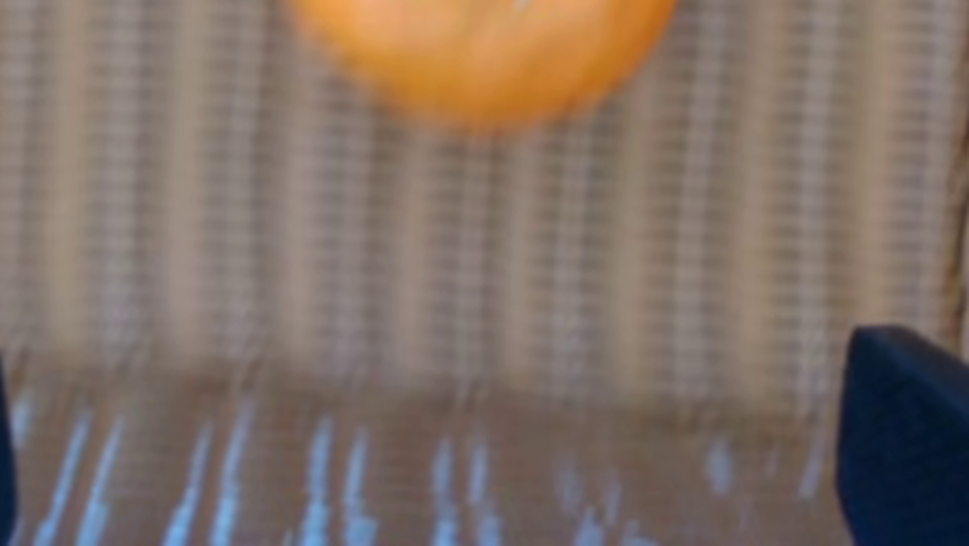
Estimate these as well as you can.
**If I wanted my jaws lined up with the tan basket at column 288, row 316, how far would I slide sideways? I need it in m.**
0.025 m to the left to line up with the tan basket.

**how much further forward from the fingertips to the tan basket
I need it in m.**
The tan basket is 0.104 m ahead.

